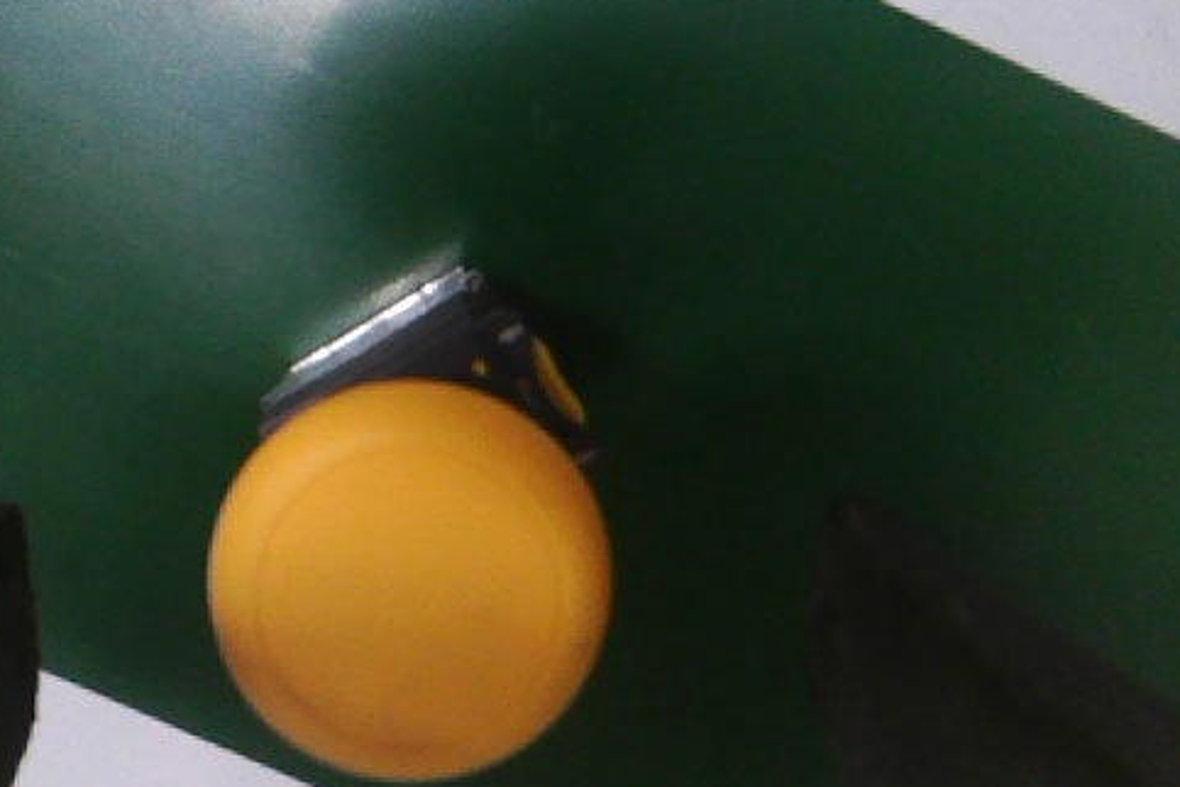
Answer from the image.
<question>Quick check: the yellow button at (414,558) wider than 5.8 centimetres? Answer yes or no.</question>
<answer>No.</answer>
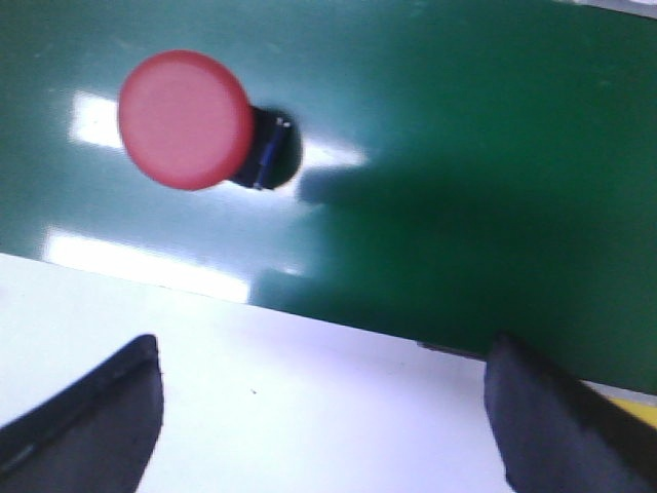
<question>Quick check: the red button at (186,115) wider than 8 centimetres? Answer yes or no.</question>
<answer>No.</answer>
